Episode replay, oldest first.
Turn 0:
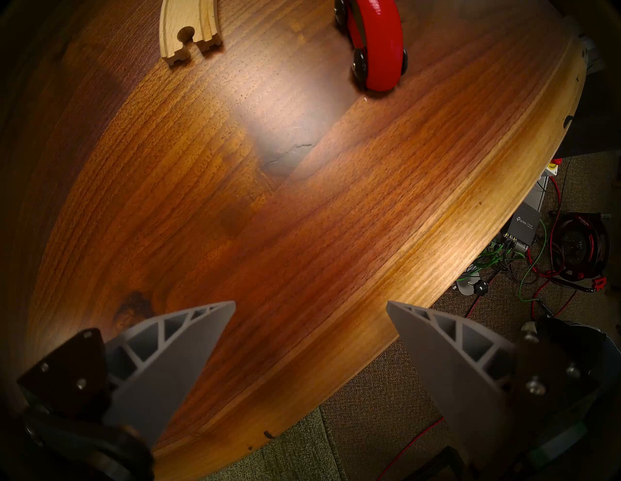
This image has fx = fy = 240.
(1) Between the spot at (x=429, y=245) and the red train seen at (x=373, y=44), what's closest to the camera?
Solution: the red train seen at (x=373, y=44)
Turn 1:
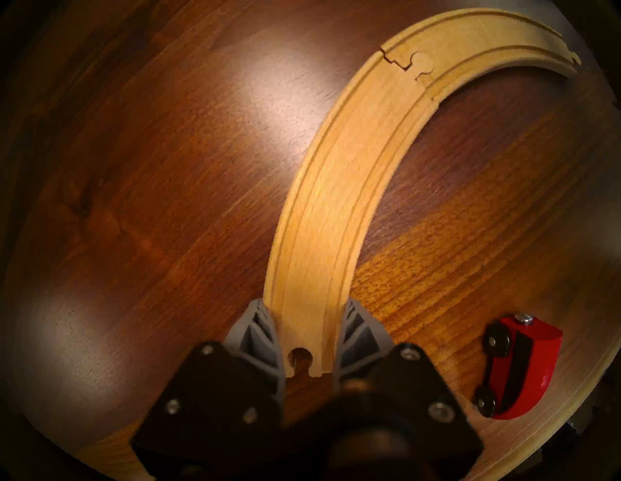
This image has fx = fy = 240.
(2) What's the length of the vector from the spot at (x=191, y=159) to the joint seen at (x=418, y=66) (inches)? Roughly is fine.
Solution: 5in
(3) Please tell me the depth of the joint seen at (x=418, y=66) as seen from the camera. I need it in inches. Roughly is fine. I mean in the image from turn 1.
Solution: 4in
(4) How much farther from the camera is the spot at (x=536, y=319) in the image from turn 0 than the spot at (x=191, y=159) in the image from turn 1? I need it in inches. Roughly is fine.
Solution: 33in
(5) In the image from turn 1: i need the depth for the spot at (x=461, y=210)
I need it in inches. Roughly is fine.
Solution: 5in
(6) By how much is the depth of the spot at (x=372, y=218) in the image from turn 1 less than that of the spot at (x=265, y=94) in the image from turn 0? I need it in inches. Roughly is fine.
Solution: 1in
